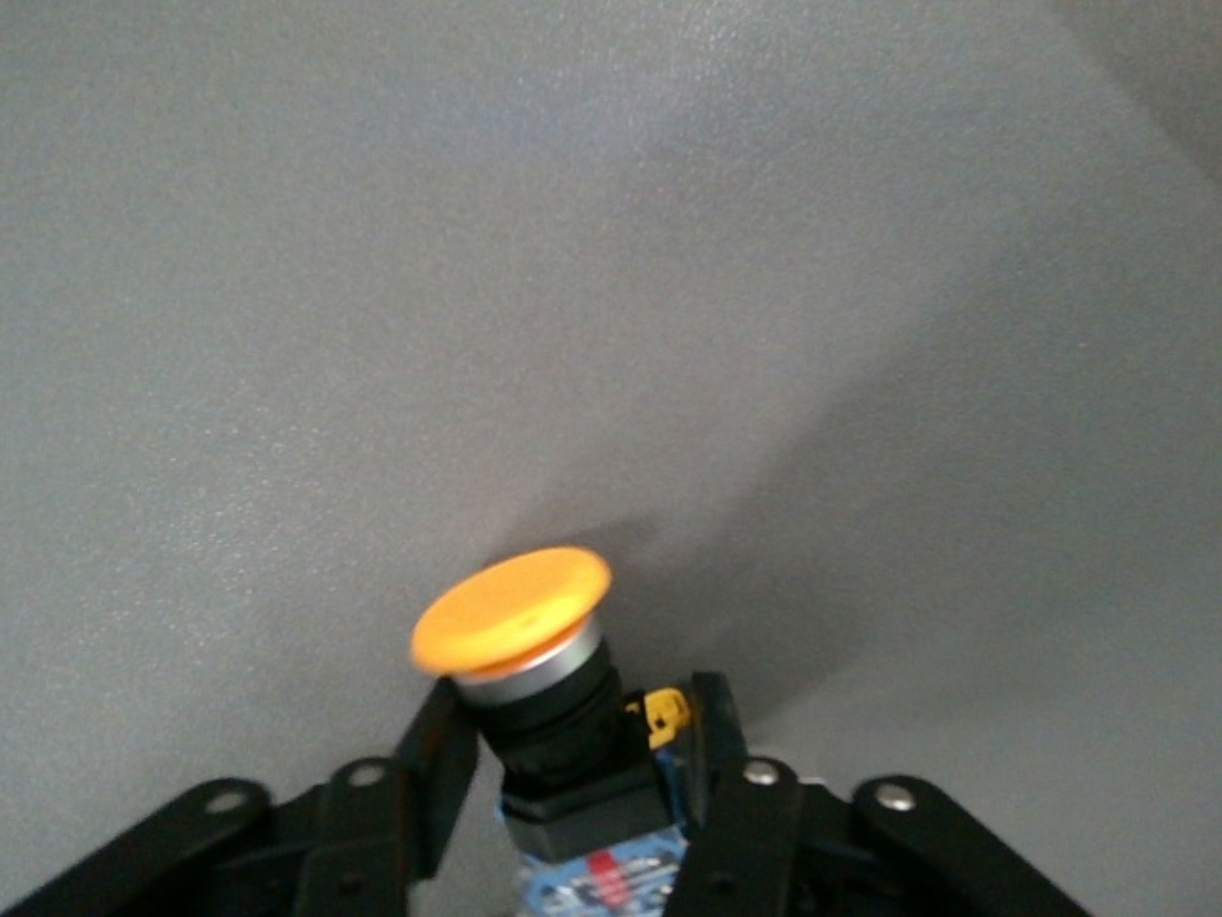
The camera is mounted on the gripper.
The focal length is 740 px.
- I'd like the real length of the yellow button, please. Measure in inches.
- 1.6 in
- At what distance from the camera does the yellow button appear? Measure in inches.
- 5.3 in
